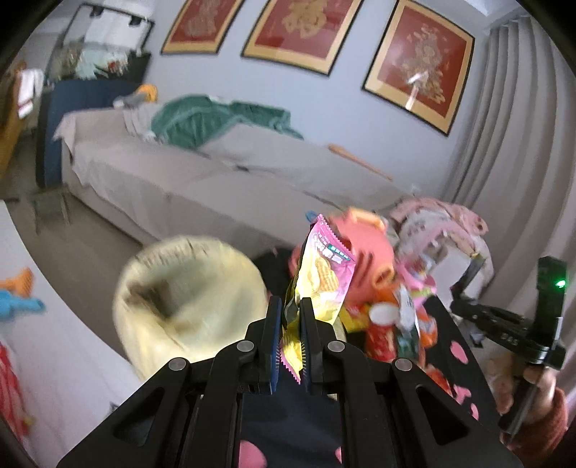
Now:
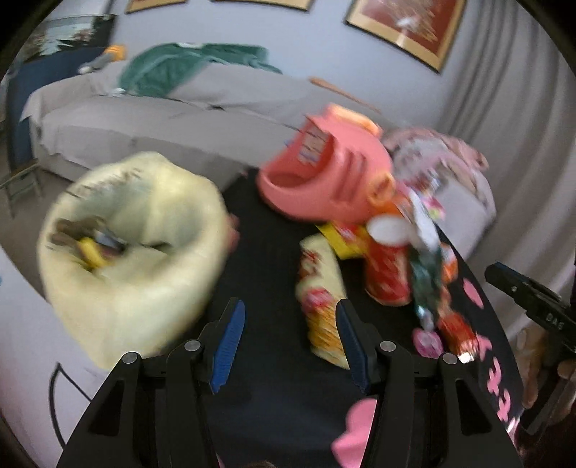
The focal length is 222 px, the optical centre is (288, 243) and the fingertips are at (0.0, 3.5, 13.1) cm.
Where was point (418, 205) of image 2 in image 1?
[404, 297]
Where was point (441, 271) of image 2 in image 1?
[420, 341]
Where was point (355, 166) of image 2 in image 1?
[364, 262]
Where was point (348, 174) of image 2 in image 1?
[358, 268]
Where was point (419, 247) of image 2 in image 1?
[400, 328]
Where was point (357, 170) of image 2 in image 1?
[365, 265]
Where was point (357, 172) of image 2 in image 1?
[365, 266]
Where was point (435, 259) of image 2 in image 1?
[411, 335]
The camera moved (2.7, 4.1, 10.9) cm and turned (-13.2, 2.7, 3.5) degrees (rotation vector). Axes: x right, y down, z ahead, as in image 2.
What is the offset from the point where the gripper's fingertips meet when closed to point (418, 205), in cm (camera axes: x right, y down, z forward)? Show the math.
Match in image 1: (404, 297)
Lens distortion: too large to triangulate
Depth by eye ≈ 19.1 cm
Right of the camera ≈ 13.0 cm
Down from the camera ≈ -3.8 cm
Offset = (right, down, depth) - fingertips = (13.0, -3.8, 19.1) - (0.0, 3.5, 13.1) = (13.0, -7.3, 6.0) cm
Between the fingers? no
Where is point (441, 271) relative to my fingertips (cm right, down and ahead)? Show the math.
Match in image 1: (420, 341)
Lens distortion: too large to triangulate
Depth by eye ≈ 19.0 cm
Right of the camera ≈ 16.0 cm
Down from the camera ≈ 3.0 cm
Offset = (right, down, depth) - fingertips = (16.0, 3.0, 19.0) - (0.0, 3.5, 13.1) = (16.0, -0.5, 5.9) cm
Between the fingers? no
